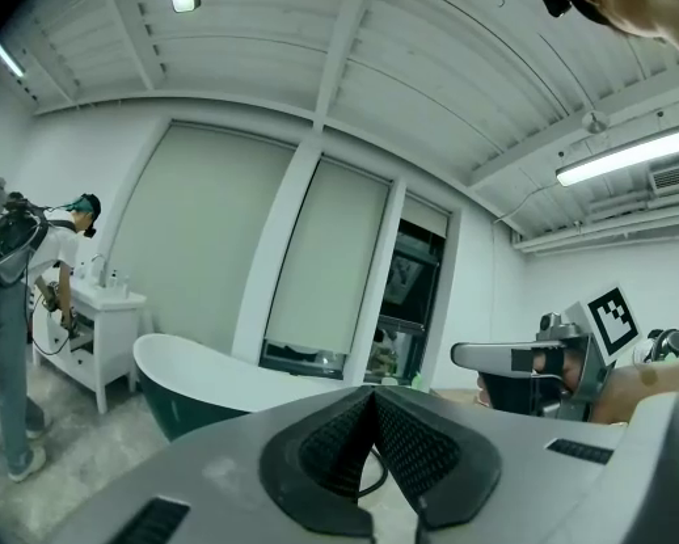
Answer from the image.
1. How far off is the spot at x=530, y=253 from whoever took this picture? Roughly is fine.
Around 211 cm.
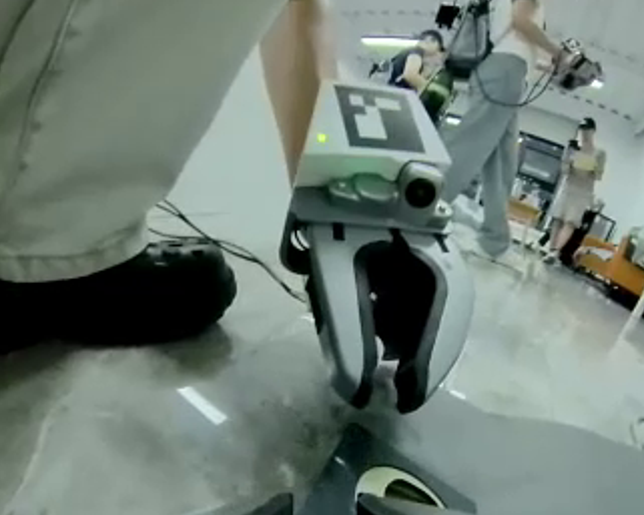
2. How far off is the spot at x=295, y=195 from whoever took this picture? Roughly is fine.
Around 19 cm.
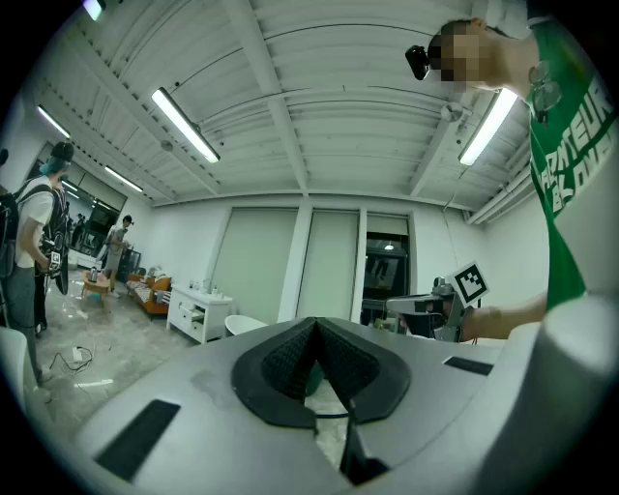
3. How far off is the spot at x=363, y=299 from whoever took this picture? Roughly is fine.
Around 201 cm.
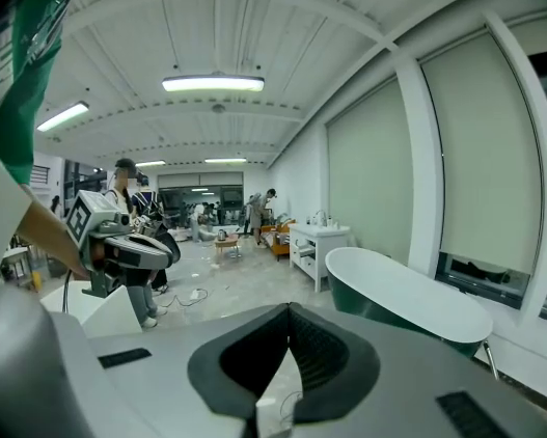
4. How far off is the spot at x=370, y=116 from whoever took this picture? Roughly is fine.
Around 152 cm.
